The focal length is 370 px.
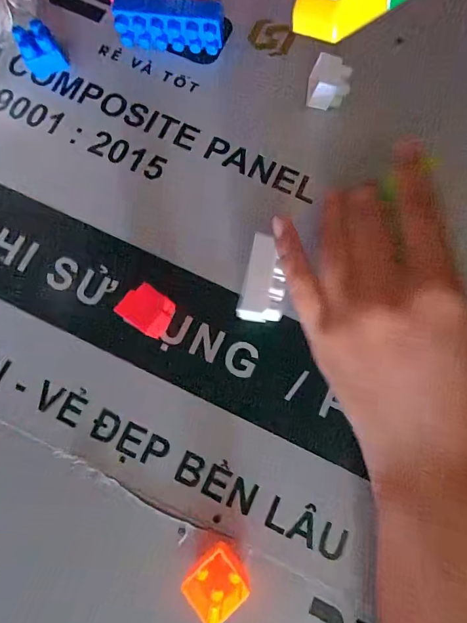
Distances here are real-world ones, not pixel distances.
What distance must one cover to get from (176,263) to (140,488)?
107mm

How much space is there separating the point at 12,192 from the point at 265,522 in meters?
0.211

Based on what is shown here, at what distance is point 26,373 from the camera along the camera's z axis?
0.640ft

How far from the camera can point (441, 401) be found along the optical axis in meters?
0.136

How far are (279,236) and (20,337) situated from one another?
138mm

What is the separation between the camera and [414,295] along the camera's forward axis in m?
0.132

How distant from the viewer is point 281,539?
17.6 cm

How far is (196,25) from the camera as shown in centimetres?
19.7

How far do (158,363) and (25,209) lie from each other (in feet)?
0.361

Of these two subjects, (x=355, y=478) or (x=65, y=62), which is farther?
(x=65, y=62)

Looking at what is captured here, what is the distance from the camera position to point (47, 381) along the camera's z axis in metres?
0.194

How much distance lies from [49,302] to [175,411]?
85 millimetres

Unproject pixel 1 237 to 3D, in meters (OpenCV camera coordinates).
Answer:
(-0.121, -0.040, 0.206)

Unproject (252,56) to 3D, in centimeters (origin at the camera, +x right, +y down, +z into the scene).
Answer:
(1.2, -15.0, 20.8)

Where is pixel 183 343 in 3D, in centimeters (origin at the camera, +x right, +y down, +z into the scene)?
(-2.4, 1.5, 19.2)

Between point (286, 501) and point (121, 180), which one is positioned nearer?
point (286, 501)

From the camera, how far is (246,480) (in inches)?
7.10

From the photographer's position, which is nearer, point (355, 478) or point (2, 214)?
point (355, 478)

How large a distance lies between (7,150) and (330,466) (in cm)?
23.8

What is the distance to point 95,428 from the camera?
18.8cm

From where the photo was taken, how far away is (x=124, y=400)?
0.620 ft
